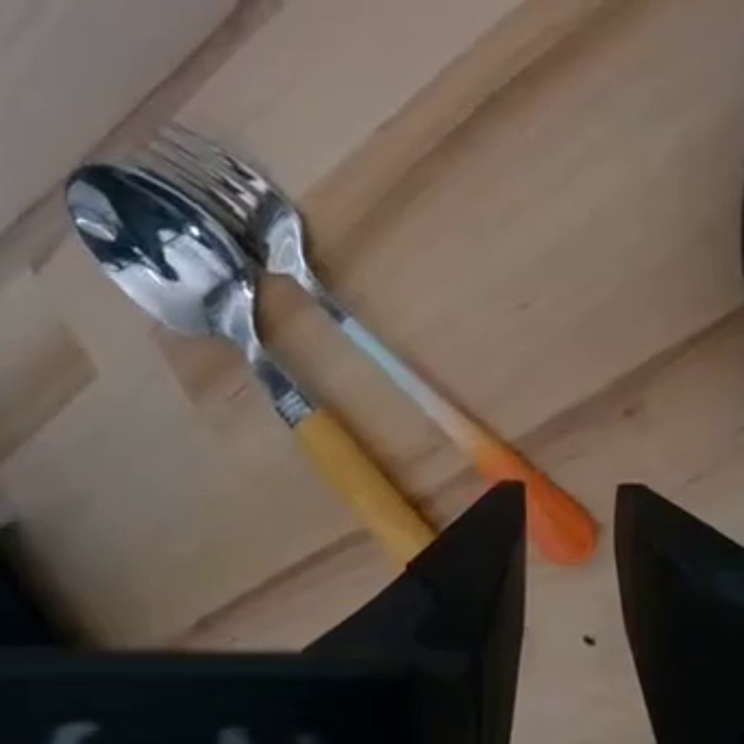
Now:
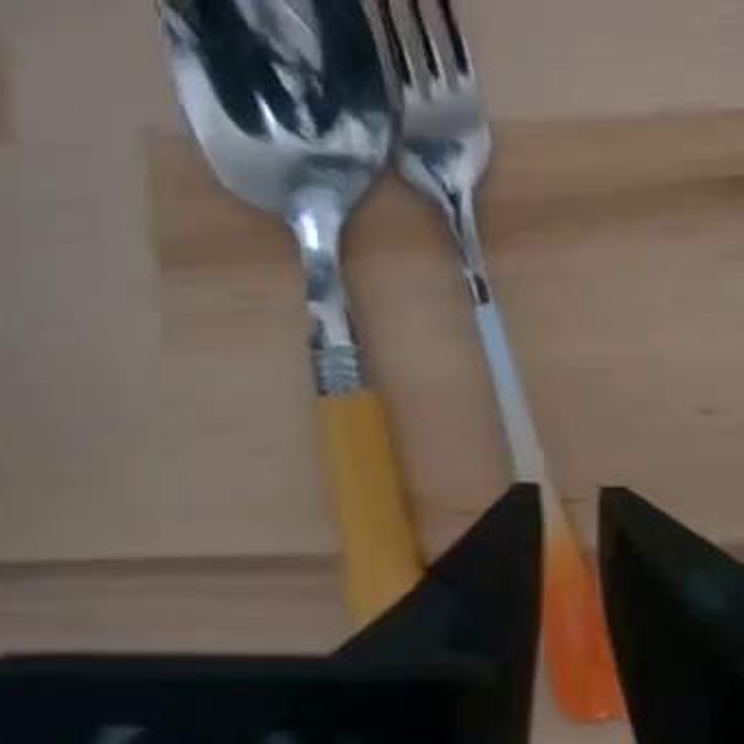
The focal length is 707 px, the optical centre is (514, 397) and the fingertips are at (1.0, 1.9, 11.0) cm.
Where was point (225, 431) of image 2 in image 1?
[269, 477]
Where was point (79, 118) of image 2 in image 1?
[115, 344]
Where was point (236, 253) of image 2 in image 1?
[217, 371]
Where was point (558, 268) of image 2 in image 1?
[384, 267]
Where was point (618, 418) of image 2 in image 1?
[473, 343]
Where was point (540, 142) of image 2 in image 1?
[325, 194]
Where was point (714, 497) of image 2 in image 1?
[569, 362]
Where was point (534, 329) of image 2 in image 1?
[393, 313]
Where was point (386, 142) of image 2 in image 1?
[244, 255]
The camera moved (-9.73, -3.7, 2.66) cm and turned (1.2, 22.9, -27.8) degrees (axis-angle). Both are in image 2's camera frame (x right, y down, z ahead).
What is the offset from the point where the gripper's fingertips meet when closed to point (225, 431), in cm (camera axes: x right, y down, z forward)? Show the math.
Same point in image 1: (269, 477)
Lens distortion: small
Corrected for the turn = (269, 477) rotated by (-1.2, -22.9, 27.8) degrees = (-128, 277)
Shift in x = -128 - 225 = -353 px
Pixels from centre = -128 - 514 = -642 px
Depth = (focal length × move right - pixels from centre × move ahead) / shift = (707 × (-9.73) - (-642) × 2.66) / (-353) = (-6879.11 - (-1707.72)) / (-353) = -5171.39 / (-353) = 14.6 cm
Right of the camera = (x - centre x) × depth / focal length = (225 - 514) × 14.6 / 707 = -6.0 cm
Down from the camera = (y - centre y) × depth / focal length = (431 - 397) × 14.6 / 707 = 0.7 cm
Offset = (right, down, depth) - fingertips = (-6.0, 0.7, 14.6) - (1.0, 1.9, 11.0) = (-7.0, -1.2, 3.6) cm
Would closing now pinch that exact spot? no
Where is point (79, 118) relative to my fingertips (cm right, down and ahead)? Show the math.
Same point in image 1: (115, 344)
Lens distortion: small
Corrected for the turn = (115, 344) rotated by (-1.2, -22.9, 27.8) degrees = (-270, 7)
Shift in x = -270 - 79 = -349 px
Pixels from centre = -270 - 514 = -784 px
Depth = (focal length × move right - pixels from centre × move ahead) / shift = (707 × (-9.73) - (-784) × 2.66) / (-349) = (-6879.11 - (-2085.44)) / (-349) = -4793.67 / (-349) = 13.7 cm
Right of the camera = (x - centre x) × depth / focal length = (79 - 514) × 13.7 / 707 = -8.4 cm
Down from the camera = (y - centre y) × depth / focal length = (118 - 397) × 13.7 / 707 = -5.4 cm
Offset = (right, down, depth) - fingertips = (-8.4, -5.4, 13.7) - (1.0, 1.9, 11.0) = (-9.4, -7.3, 2.7) cm
Would closing now pinch that exact spot? no
